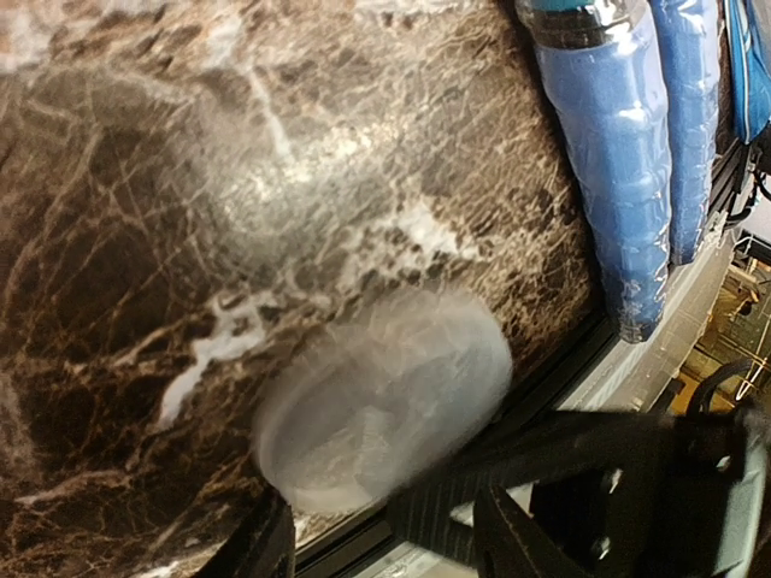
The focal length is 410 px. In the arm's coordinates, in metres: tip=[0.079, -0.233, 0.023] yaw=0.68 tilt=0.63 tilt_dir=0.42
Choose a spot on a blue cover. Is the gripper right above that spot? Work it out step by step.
Blue cover: at (606, 90)
Going straight down, the gripper lands at: (352, 470)
Gap right in the picture ≈ 0.046 m
Gap up in the picture ≈ 0.092 m
Picture right, in the arm's axes = (cos(yaw), sin(yaw)) = (cos(0.68), sin(0.68)) = (0.778, 0.629)
Picture up, in the arm's axes = (-sin(yaw), cos(yaw)) = (-0.629, 0.778)
Move = gap right × picture right + gap up × picture up = 0.046 × (0.778, 0.629) + 0.092 × (-0.629, 0.778) = (-0.022, 0.101) m
New position = tip + move = (0.079, -0.233) + (-0.022, 0.101) = (0.057, -0.132) m
Length of the move = √((-0.022)² + 0.101²) = 0.103 m
Lined up (within 0.02 m)? 0.103 ≥ 0.02, so no
